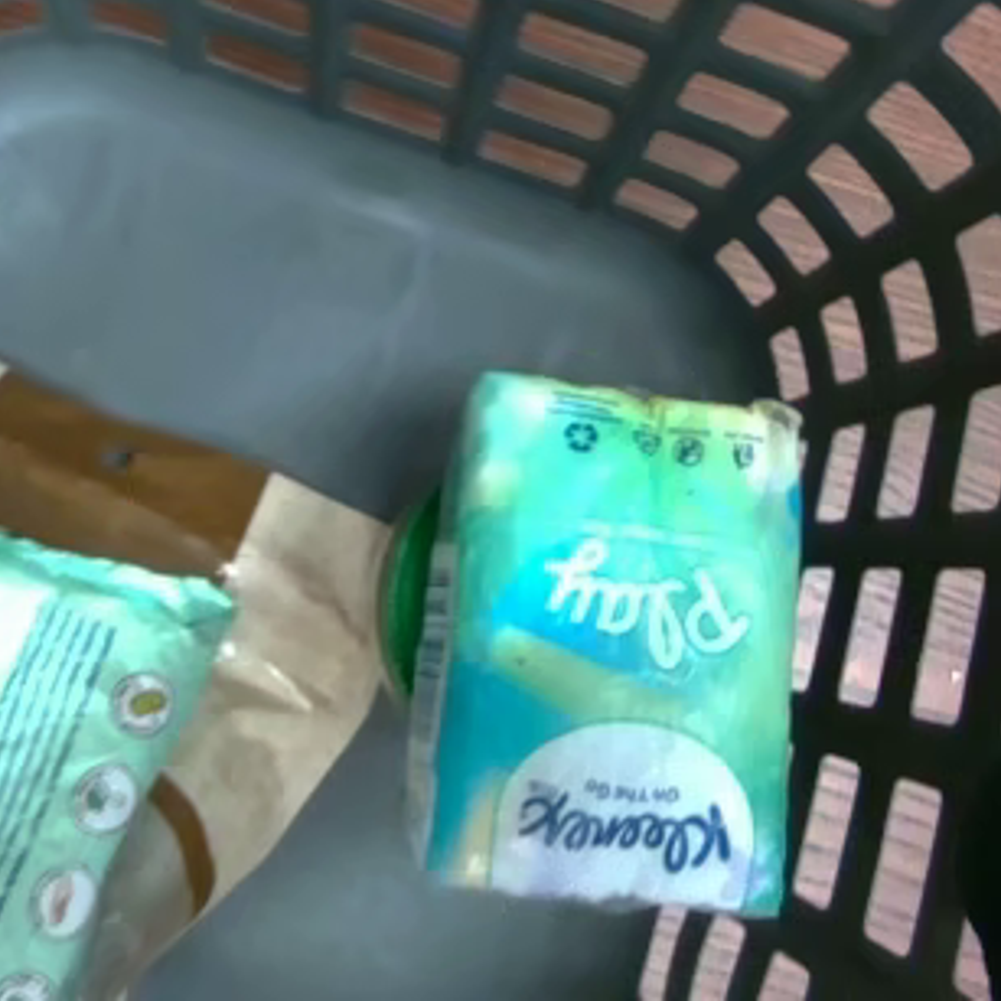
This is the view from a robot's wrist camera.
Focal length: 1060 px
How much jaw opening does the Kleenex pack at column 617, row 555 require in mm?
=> 53
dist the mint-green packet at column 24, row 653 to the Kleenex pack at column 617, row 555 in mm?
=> 128
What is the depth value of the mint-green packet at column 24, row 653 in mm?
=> 212
